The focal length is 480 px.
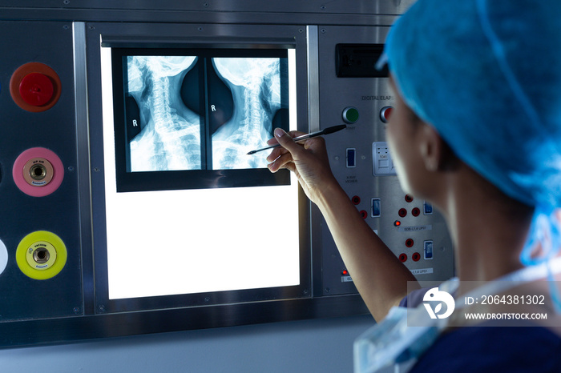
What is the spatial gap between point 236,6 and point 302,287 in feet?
2.43

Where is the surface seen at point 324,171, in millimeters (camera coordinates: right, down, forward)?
(101, -34, 1080)

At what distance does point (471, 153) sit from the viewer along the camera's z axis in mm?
528

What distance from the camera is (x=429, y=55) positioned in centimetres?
54

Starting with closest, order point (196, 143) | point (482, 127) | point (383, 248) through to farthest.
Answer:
point (482, 127), point (383, 248), point (196, 143)

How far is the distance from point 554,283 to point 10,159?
3.59 feet

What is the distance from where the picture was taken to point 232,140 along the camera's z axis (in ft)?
3.94

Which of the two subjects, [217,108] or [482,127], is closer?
[482,127]

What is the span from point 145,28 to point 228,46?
202 millimetres

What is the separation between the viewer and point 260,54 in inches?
47.8

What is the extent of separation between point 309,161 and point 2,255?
0.74 meters

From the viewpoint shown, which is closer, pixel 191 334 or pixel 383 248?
pixel 383 248

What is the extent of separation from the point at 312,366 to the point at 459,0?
1032 millimetres

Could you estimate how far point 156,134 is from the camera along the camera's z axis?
1160mm

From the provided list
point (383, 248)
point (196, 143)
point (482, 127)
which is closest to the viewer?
point (482, 127)

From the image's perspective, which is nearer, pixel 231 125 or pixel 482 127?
pixel 482 127

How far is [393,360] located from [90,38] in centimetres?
98

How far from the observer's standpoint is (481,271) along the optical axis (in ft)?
1.90

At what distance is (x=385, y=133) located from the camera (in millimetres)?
1297

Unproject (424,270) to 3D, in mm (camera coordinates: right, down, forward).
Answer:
(398, 232, 1322)

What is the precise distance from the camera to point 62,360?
1.15m

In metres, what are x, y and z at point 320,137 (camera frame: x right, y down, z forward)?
(0.10, -0.12, 1.15)

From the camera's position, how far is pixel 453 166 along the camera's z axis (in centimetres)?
57
